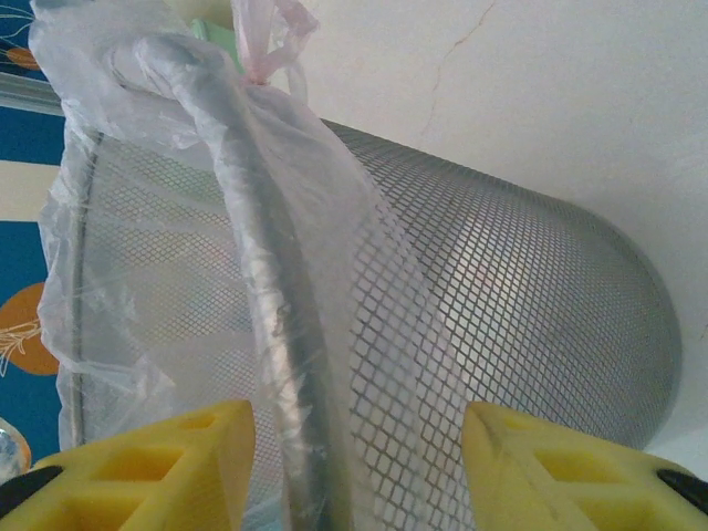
In 3D, how far are the fingertips from the plastic bag near (267, 242)? (in inches) Leave out the unit. 1.9
